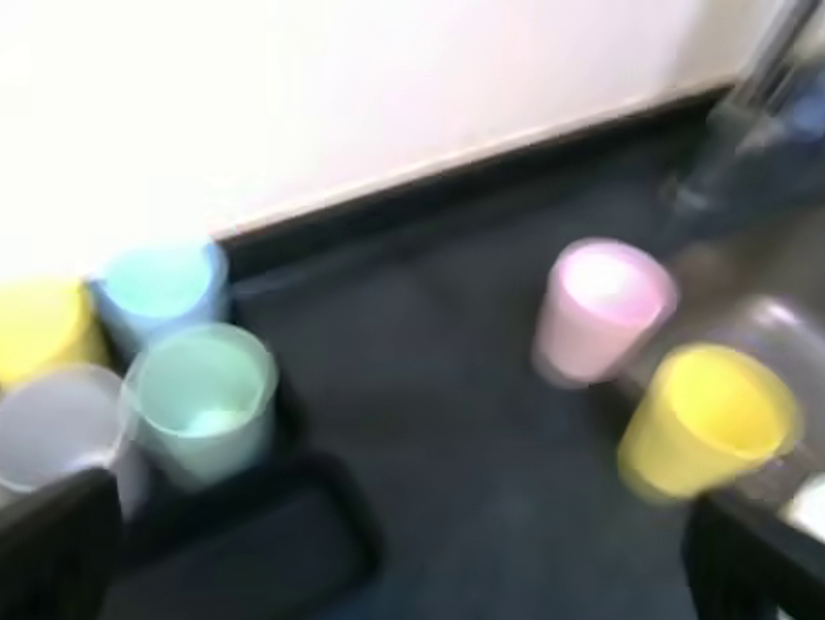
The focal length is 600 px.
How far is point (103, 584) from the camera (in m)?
0.09
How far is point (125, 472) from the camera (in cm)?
31.0
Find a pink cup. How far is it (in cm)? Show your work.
Position in the image: (600, 276)
Edges: (540, 365), (643, 254)
Span in pixels = sqrt((643 - 540)^2 + (365 - 254)^2) = 151 px
Actual span: about 10.8 cm
Distance = focal length * actual span / span in pixels = 600 * 10.8 / 151 = 42.9 cm
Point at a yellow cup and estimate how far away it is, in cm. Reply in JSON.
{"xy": [699, 446], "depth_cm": 33.1}
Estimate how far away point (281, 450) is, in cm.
39.3
